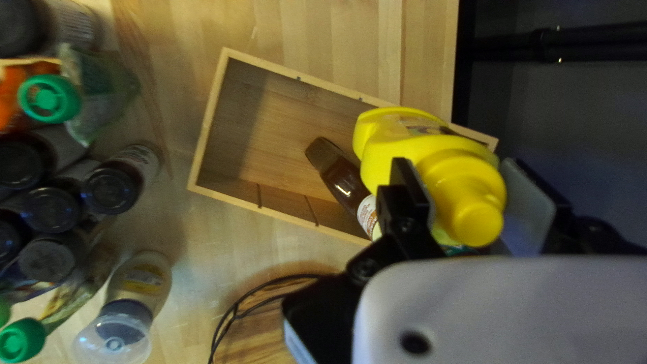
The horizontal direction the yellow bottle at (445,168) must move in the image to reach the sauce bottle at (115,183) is left.
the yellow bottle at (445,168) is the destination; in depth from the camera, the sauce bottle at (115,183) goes closer
